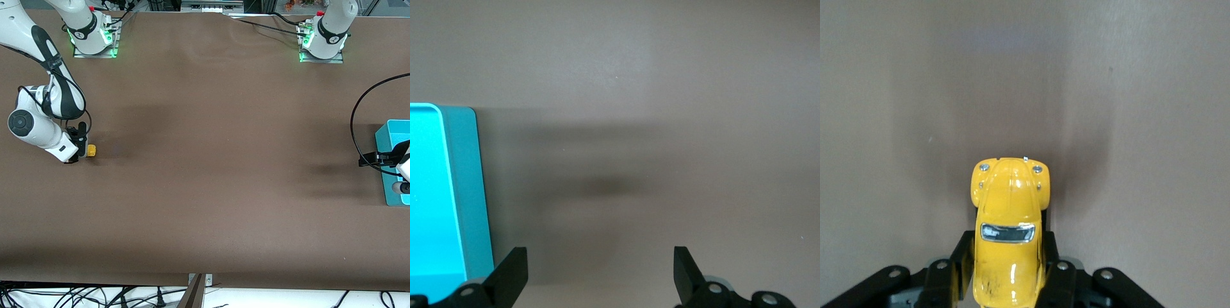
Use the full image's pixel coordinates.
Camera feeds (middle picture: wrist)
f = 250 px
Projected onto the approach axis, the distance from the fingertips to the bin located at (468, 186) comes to 19.8 cm.
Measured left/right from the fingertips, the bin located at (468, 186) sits 20.9 cm to the left.
